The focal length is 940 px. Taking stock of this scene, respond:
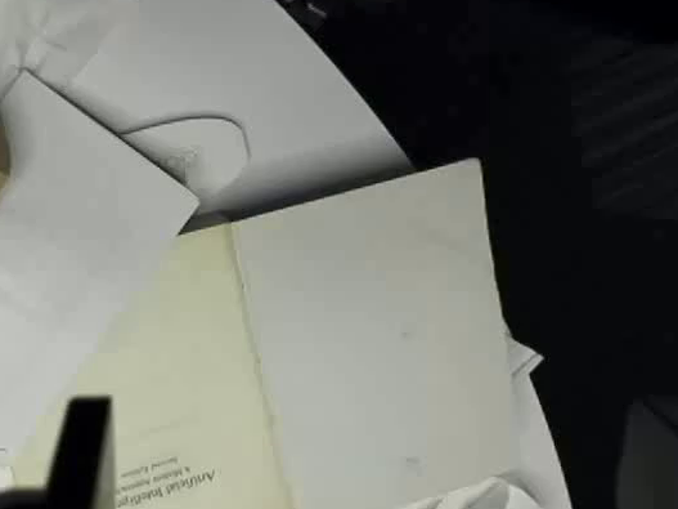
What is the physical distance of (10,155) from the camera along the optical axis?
1.888 feet

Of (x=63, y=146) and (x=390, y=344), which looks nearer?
(x=63, y=146)

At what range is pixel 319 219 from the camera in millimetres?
644

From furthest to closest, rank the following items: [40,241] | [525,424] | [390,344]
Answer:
[525,424] > [390,344] > [40,241]

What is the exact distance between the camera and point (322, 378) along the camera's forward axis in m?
0.668

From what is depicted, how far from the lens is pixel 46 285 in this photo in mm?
587

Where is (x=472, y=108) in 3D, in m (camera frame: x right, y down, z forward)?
(0.206, -0.229, 1.580)

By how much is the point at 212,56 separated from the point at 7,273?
0.199 meters

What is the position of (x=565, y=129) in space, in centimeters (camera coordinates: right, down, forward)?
(36.1, -20.0, 164.4)

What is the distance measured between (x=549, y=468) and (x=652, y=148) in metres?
1.030

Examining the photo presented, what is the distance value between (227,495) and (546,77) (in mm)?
1123

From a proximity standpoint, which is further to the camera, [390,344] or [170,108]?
[390,344]

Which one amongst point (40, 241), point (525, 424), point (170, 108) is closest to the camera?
point (40, 241)

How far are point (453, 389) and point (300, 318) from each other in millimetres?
131

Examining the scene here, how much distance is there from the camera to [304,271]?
64.8 centimetres

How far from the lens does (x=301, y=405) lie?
668 mm

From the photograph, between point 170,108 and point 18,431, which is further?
point 170,108

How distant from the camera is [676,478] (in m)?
0.149

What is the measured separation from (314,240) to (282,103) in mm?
97

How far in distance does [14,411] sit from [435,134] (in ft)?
3.563

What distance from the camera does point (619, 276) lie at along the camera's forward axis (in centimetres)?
174.2

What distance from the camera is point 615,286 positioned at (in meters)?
1.742

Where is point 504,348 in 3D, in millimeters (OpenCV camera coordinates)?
(118, 69, 710)
